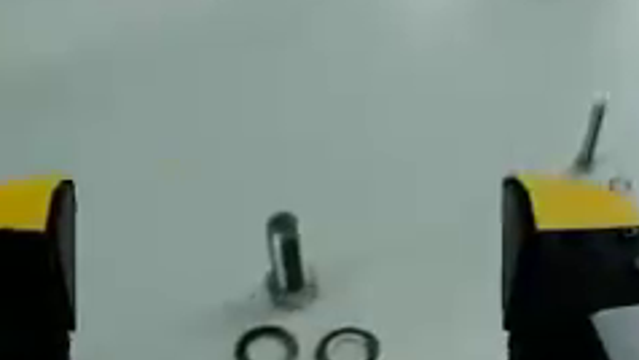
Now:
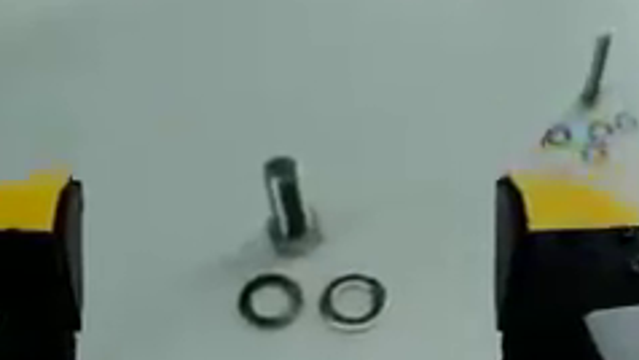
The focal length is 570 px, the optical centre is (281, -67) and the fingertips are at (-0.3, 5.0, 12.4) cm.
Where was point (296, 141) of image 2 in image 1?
[297, 195]
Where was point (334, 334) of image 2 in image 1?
out of view
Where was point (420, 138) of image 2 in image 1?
[418, 195]
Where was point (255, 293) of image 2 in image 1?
[252, 343]
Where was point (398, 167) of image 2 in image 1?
[397, 223]
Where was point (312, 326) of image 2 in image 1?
out of view
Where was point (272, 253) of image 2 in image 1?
[270, 306]
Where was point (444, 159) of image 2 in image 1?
[442, 211]
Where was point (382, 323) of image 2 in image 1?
out of view
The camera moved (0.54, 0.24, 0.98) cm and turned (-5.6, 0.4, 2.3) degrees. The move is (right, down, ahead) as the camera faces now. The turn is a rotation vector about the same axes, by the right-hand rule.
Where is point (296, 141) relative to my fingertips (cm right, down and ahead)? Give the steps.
Same point in image 1: (297, 195)
Lens distortion: too large to triangulate
Depth by eye ≈ 37.4 cm
Right of the camera ≈ 1.0 cm
Down from the camera ≈ 14.2 cm
From the fingertips = (right, down, depth) − fingertips = (1.0, 14.2, 37.4) − (-0.3, 5.0, 12.4) = (1.3, 9.2, 25.0) cm
If I closed now, would that point be between the fingertips? no
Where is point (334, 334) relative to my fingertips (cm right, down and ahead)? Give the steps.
Same point in image 1: out of view, so can't triangulate
Depth by eye ≈ 24.0 cm
Right of the camera ≈ 2.7 cm
Down from the camera ≈ 20.6 cm
From the fingertips = (right, down, depth) − fingertips = (2.7, 20.6, 24.0) − (-0.3, 5.0, 12.4) = (3.0, 15.6, 11.6) cm
If I closed now, would that point be between the fingertips? no
